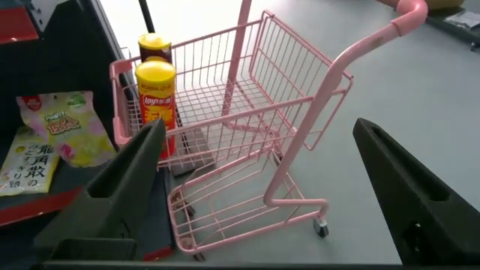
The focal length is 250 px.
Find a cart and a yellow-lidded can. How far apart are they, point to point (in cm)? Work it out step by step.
Cart: pixel (245, 187), depth ≈ 118.7 cm
Yellow-lidded can: pixel (155, 47), depth ≈ 50.6 cm
Difference across the image ≈ 47.2 cm
Depth difference = 118.7 − 50.6 = 68.1 cm
Straight-line distance = √(difference across the image² + depth difference²) = √(47.2² + 68.1²) = 82.9 cm
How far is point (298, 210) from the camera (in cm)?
107.8
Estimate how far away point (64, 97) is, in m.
0.57
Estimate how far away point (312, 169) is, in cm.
125.8
